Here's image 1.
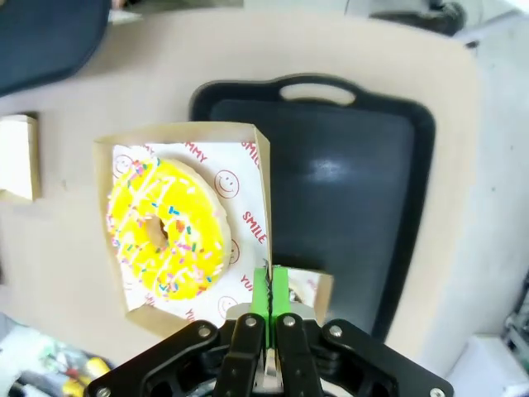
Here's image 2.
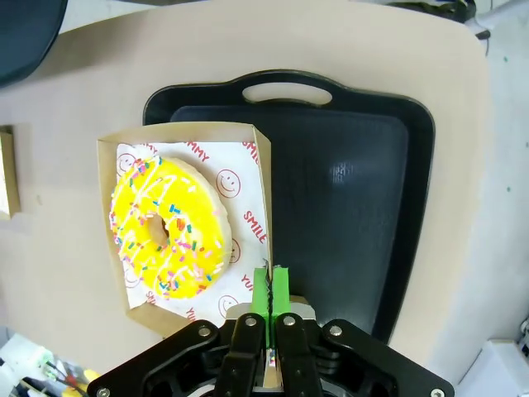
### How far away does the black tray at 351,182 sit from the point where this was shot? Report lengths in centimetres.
29.4cm or so.

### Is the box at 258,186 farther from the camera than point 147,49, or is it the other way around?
The more distant is point 147,49.

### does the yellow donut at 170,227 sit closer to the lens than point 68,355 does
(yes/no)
Yes

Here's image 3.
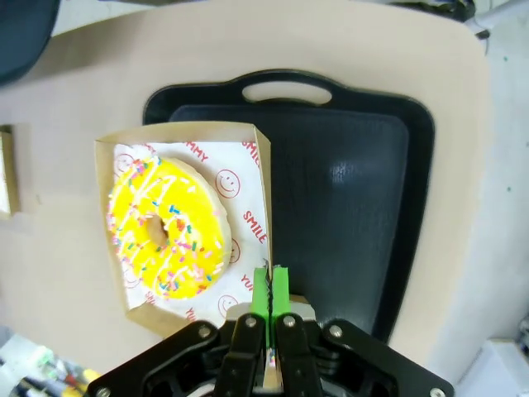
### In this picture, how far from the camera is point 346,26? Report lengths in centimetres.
Close to 25.6cm.

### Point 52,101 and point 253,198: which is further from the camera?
Point 52,101, it's more distant.

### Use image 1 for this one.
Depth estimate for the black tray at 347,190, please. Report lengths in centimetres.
About 35.6cm from the camera.

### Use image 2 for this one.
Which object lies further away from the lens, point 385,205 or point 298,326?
Point 385,205 is farther.

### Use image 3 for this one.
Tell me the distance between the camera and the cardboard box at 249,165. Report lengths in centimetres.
15.4cm, roughly.

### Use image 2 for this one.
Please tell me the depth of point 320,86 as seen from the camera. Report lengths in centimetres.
Depth: 25.0cm.

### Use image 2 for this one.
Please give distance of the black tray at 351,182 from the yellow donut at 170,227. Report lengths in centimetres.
They're about 19.6cm apart.

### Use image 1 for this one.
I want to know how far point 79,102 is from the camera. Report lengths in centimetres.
35.8cm, roughly.

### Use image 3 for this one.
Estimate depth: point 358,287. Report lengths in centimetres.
Maybe 32.5cm.

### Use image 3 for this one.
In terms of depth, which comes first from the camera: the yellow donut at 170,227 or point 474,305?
The yellow donut at 170,227 is closest.

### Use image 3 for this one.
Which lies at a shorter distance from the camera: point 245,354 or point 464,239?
It's point 245,354.

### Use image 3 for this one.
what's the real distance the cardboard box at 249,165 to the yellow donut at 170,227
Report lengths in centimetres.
Approximately 5.7cm.

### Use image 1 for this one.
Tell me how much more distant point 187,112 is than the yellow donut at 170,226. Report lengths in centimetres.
Point 187,112 is farther by 19.4cm.

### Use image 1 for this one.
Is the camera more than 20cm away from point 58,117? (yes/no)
Yes

